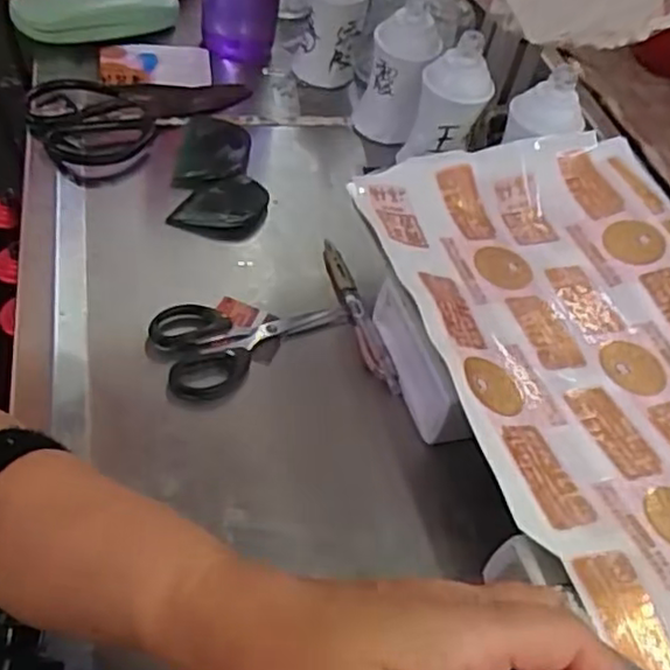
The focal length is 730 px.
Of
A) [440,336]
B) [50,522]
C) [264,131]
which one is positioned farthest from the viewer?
[264,131]

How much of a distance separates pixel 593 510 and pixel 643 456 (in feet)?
0.19

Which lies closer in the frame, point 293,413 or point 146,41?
point 293,413

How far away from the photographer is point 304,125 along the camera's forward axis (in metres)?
0.66

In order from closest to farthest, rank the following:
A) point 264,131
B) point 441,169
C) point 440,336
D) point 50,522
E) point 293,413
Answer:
point 50,522 → point 440,336 → point 293,413 → point 441,169 → point 264,131

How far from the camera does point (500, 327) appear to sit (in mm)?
456

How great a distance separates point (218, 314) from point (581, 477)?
242 millimetres

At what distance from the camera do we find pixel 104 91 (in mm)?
615

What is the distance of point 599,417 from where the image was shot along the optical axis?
41.9cm

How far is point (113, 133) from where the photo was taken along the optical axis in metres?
0.59

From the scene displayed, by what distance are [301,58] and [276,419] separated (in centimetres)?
37.5

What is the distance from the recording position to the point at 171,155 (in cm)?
58.7

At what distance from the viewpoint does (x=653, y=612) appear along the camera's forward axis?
0.34 meters

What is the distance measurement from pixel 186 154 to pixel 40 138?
0.372 ft

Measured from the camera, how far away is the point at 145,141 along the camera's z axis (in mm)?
586

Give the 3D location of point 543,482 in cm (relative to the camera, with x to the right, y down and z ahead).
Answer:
(10.4, 7.4, 37.6)

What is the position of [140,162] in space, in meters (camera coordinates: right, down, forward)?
(-0.154, -0.136, 0.574)

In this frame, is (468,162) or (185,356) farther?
(468,162)

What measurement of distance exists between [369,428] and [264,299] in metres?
0.12

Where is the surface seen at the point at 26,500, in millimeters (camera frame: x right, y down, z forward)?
(-113, 60, 260)

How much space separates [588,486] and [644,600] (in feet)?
0.20

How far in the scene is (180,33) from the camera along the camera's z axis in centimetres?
68.8
